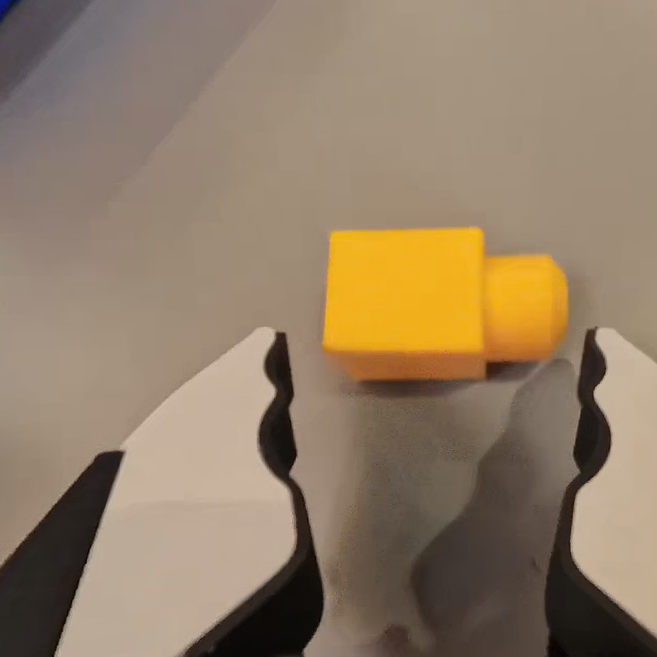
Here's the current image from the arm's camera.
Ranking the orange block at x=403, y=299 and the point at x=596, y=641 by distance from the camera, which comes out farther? The orange block at x=403, y=299
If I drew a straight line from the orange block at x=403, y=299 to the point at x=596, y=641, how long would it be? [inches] 3.4 inches
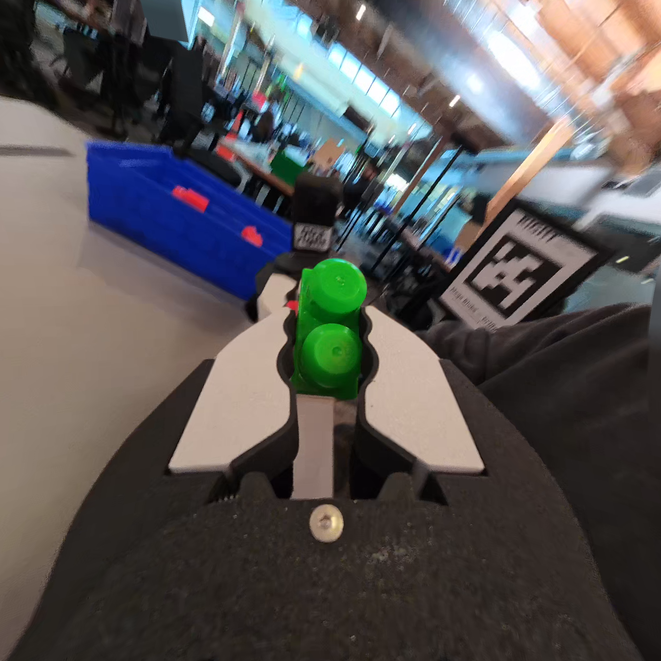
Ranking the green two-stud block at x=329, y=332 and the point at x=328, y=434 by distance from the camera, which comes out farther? The point at x=328, y=434
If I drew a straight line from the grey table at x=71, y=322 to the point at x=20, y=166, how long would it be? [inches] 13.4 inches
